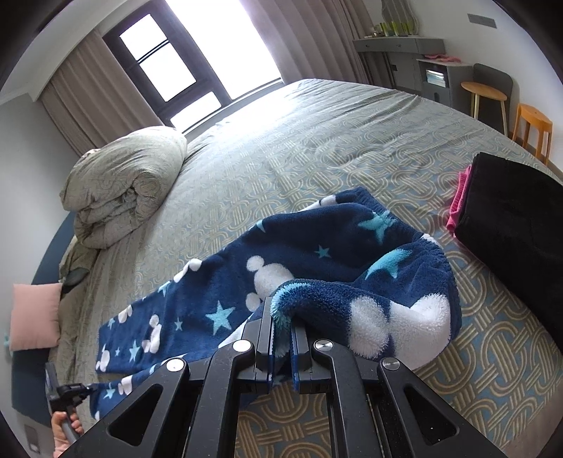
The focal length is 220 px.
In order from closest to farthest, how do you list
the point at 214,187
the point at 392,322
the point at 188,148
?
1. the point at 392,322
2. the point at 214,187
3. the point at 188,148

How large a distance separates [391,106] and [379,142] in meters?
0.236

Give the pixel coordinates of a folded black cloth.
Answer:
(517, 225)

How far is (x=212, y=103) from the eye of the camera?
187.5cm

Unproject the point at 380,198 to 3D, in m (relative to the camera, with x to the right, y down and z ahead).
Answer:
(0.157, -0.080, 0.323)

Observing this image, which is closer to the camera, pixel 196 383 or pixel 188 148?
pixel 196 383

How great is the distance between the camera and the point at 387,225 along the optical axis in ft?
0.722

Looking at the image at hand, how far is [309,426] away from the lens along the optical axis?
7.14 inches

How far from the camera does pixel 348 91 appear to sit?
691 mm

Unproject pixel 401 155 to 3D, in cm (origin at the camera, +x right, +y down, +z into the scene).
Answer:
(23.6, -18.5, 36.3)

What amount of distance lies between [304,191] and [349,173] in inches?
3.73

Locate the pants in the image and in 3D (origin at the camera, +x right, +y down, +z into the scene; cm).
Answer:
(316, 253), at (4.4, 0.8, 28.7)

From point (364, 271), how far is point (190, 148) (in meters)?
1.255

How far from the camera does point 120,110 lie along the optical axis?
137.1 centimetres

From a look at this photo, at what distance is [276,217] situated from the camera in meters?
0.327

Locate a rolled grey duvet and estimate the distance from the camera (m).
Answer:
[123,183], 0.645 m

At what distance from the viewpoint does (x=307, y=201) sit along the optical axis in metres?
0.387

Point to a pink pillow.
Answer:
(33, 315)

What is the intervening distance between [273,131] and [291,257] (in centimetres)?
56.2

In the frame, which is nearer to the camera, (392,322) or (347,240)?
(392,322)

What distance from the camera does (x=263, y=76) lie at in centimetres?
181.1
